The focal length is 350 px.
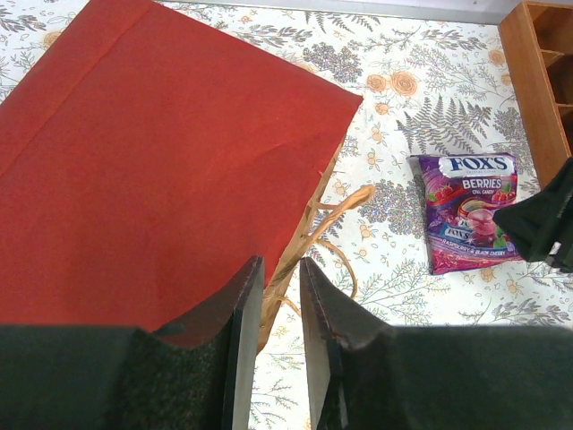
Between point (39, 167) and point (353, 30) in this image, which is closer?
point (39, 167)

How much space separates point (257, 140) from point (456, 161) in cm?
28.5

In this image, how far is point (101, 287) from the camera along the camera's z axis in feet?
0.689

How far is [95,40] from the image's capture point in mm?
290

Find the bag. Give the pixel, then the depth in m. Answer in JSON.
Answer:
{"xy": [467, 210], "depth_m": 0.408}

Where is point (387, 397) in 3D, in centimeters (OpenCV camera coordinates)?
(1.1, 2.0, 3.9)

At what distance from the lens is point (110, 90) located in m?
0.267

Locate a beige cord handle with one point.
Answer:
(345, 202)

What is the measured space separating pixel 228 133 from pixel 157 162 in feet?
0.178

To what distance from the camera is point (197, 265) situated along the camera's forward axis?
8.40 inches

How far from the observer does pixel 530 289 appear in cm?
43.8

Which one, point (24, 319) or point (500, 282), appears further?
point (500, 282)

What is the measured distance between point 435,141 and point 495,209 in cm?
12.1

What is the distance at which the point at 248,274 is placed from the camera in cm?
11.9

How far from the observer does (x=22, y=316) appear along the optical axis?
20.9 centimetres

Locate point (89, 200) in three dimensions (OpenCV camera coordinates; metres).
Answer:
(-0.133, -0.013, 0.231)

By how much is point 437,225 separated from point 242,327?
1.263ft

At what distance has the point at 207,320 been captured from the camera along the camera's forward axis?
0.081m

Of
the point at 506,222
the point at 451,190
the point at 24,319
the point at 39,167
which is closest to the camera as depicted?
the point at 24,319
